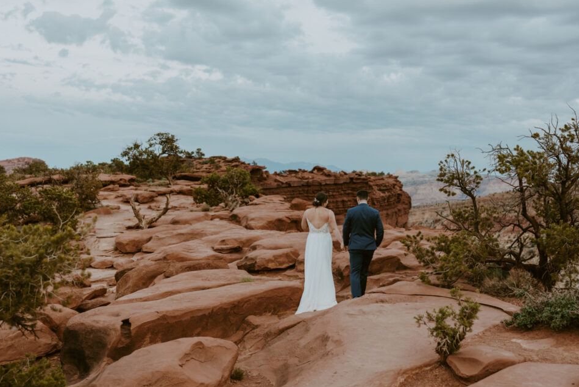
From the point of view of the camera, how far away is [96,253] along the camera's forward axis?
1821 centimetres

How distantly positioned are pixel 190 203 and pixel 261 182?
13.1 meters

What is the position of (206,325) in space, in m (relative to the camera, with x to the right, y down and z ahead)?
(-1.58, 2.52, 8.66)

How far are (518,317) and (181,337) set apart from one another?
17.8ft

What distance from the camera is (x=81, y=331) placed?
789 cm

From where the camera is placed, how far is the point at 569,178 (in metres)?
9.49

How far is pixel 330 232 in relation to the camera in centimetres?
1050

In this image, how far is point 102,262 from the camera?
16681 mm

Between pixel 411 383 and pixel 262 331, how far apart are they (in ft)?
14.0

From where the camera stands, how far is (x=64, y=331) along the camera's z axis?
8.13 m

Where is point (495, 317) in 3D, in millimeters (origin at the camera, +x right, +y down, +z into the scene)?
(3266, 1955, 7166)

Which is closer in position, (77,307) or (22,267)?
(22,267)

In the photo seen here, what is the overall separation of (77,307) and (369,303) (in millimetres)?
7677

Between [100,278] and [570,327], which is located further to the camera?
[100,278]

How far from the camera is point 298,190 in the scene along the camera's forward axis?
44.7 m

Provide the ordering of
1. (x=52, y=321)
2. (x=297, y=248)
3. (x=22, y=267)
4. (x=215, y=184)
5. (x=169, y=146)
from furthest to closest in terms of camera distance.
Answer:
(x=169, y=146) → (x=215, y=184) → (x=297, y=248) → (x=52, y=321) → (x=22, y=267)

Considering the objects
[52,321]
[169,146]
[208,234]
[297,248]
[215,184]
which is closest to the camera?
[52,321]

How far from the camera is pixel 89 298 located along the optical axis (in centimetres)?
1207

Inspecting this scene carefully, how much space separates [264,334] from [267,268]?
13.7ft

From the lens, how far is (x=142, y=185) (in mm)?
39128

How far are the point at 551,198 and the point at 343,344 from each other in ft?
22.3

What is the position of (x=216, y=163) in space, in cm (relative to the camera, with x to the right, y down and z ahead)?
(-828, -339, 5104)

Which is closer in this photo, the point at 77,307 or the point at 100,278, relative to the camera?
the point at 77,307
